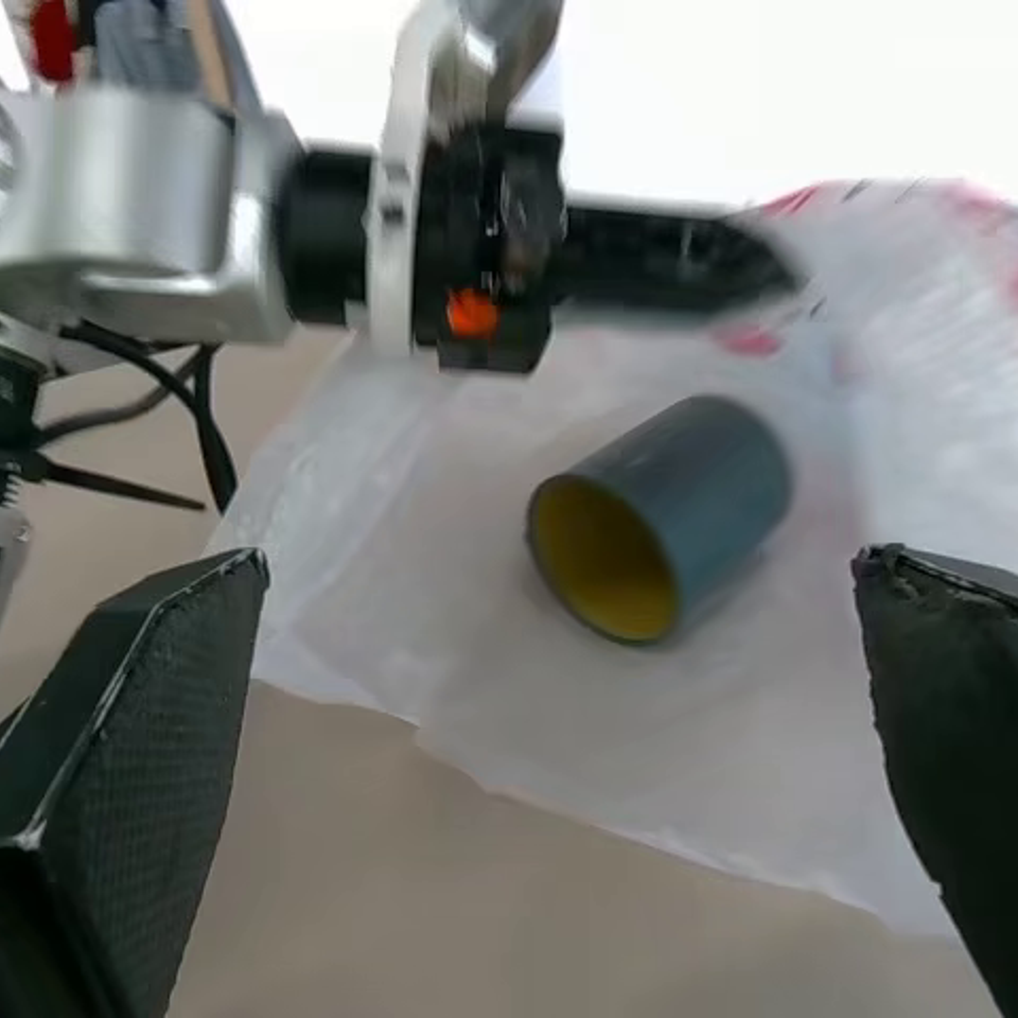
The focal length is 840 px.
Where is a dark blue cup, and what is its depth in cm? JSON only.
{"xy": [660, 518], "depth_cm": 28.5}
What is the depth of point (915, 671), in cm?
8.6
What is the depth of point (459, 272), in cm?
20.1
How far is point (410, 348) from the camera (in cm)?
21.6
